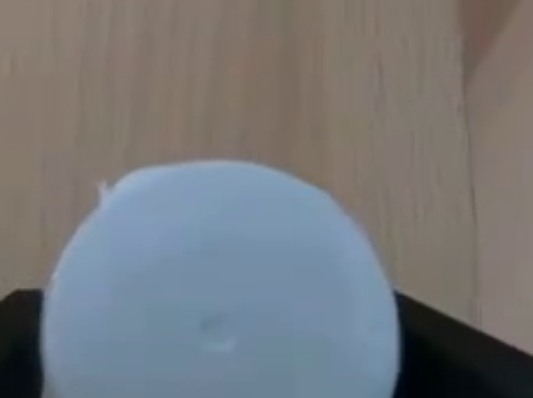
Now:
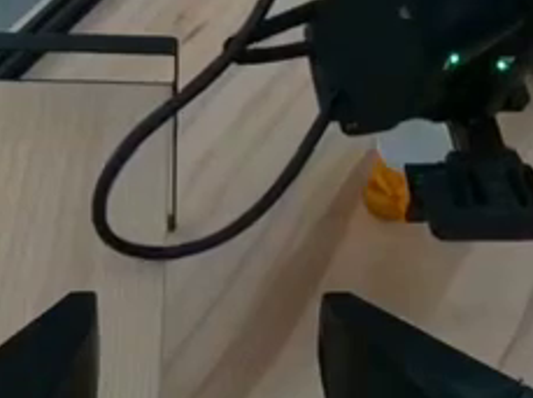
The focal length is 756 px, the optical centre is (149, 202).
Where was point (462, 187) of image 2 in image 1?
out of view
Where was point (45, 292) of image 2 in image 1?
out of view
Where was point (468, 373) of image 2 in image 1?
on the gripper
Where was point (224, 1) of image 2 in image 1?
out of view
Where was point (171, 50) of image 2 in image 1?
out of view
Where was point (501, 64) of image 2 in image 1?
out of view
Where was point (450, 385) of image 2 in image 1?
on the gripper
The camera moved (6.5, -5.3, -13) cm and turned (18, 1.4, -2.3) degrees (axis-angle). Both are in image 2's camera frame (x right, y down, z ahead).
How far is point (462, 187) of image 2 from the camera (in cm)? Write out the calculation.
Same point in image 1: out of view, so can't triangulate
Estimated depth ≈ 36.3 cm
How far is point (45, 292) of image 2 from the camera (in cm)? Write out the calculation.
Same point in image 1: out of view, so can't triangulate
Estimated depth ≈ 32.9 cm
